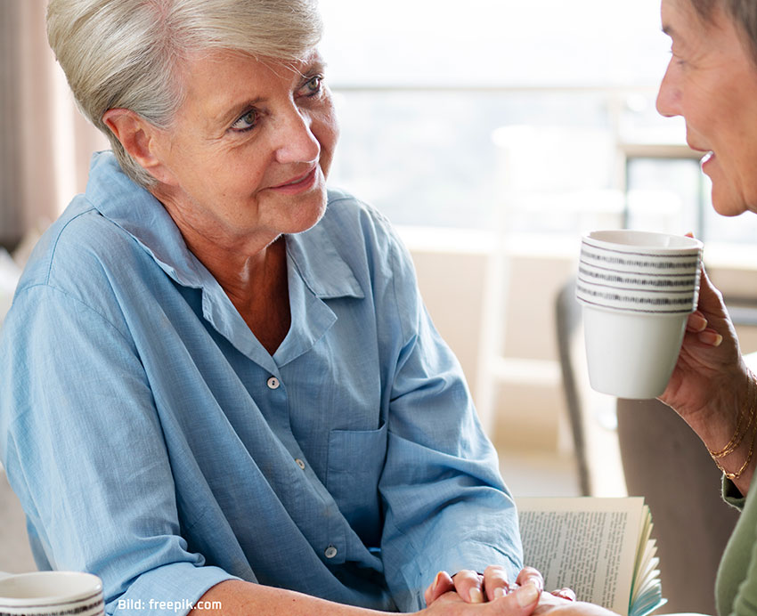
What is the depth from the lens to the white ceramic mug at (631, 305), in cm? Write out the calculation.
Edges: (638, 230), (638, 399)
Real span parallel to the image plane ≈ 13.9 cm
Span in the image = 399 - 230 = 169 px
Focal length ≈ 1660 px
Distance from the camera = focal length * real span / span in the image = 1660 * 13.9 / 169 = 136.5 cm
